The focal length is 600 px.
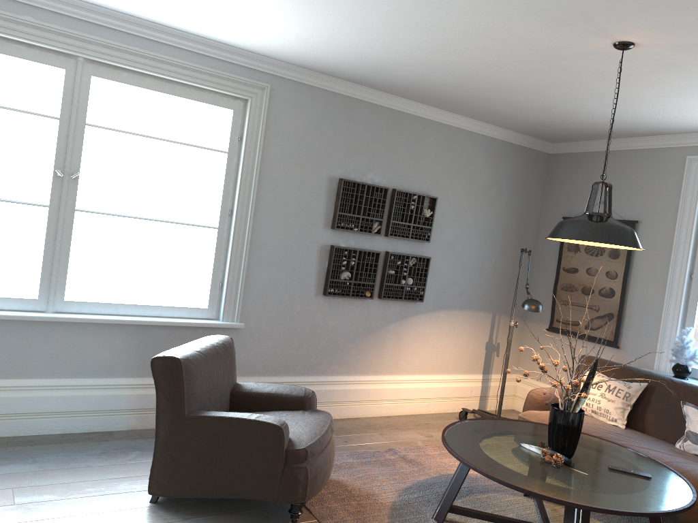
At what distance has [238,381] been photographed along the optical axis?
4.58 metres

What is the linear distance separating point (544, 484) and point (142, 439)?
258cm

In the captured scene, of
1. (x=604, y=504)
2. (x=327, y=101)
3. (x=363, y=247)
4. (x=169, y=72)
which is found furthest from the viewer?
(x=363, y=247)

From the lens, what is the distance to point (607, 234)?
304cm

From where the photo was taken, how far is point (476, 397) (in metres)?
5.93

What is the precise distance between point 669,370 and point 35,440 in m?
4.73

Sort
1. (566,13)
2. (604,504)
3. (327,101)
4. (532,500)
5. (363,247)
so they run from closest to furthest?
(604,504), (566,13), (532,500), (327,101), (363,247)

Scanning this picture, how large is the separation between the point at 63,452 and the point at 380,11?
3.16 m

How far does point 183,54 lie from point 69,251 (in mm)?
1533

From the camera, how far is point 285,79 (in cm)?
456

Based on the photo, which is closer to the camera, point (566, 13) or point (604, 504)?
point (604, 504)

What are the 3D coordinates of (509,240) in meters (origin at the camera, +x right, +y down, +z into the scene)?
(1.59, -0.17, 6.00)

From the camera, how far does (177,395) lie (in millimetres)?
3104

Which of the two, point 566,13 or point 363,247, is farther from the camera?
point 363,247

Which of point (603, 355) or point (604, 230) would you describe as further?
point (603, 355)

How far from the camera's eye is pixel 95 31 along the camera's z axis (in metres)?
3.84

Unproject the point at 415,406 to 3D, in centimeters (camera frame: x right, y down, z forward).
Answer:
(61, 136, 552)

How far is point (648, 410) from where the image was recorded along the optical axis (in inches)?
173

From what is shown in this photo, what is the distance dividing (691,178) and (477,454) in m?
3.24

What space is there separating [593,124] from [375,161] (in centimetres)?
184

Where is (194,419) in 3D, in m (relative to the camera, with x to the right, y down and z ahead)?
(-0.79, 0.83, 3.09)

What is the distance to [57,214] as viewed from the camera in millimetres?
3866

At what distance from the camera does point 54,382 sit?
3.91 m
